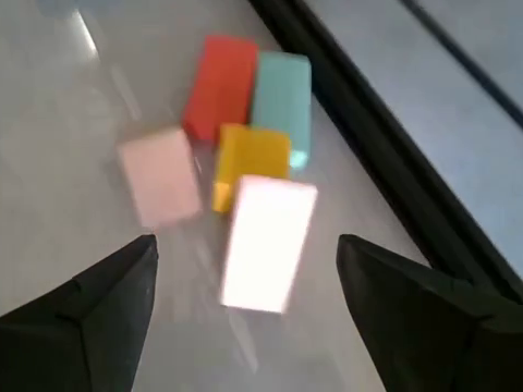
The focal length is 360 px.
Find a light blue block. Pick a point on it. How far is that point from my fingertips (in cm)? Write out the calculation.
Where the fingertips would meet: at (244, 257), depth ~ 10.9 cm
Light blue block: at (280, 114), depth ~ 17.6 cm
Ahead = object depth - fingertip depth = 17.6 - 10.9 = 6.7 cm
Right of the fingertips ~ 2.4 cm
Down from the fingertips ~ -5.9 cm
Straight-line distance = sqrt(ahead**2 + right**2 + down**2) = sqrt(6.7**2 + 2.4**2 + (-5.9)**2) = 9.2 cm
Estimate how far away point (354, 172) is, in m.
0.183
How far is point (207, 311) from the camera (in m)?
0.153
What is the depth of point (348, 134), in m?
0.189
